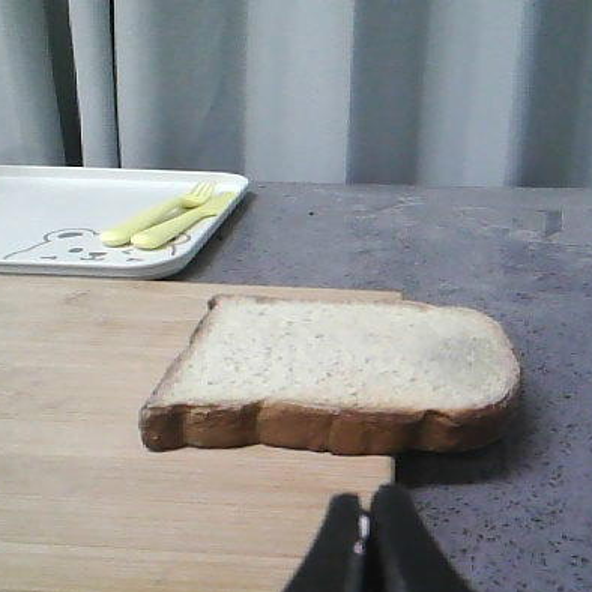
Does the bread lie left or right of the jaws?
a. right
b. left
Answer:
b
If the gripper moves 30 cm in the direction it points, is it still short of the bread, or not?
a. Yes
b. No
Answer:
b
